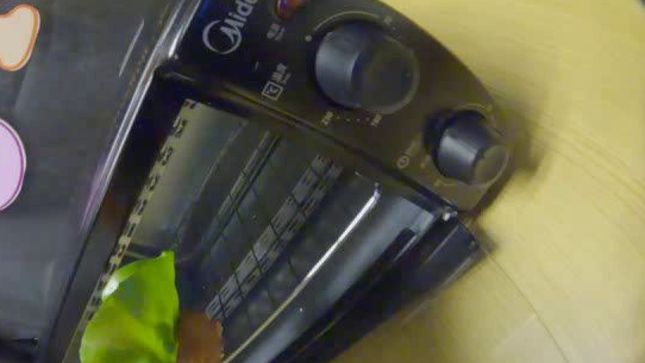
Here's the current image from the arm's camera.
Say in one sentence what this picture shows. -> A black Midea toaster oven with two dark knobs sits on a light wood-coloured surface, with a bright green, leaf-like object near the bottom left.
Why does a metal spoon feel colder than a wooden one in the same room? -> Metal conducts heat away from your hand faster than wood does.
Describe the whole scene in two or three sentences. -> A black Midea toaster oven is seen at a tilt, with two dark round knobs on its control panel and a wire rack visible inside. A bright green, leaf-like object and something reddish-brown are near the bottom of the view. The surface around the oven is a pale yellowish wood colour, and parts of a pink shape and an orange-edged shape show at the left edge.
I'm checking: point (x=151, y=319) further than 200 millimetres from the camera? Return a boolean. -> false
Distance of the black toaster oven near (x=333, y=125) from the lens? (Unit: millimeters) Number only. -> 147
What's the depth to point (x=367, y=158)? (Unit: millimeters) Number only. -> 162
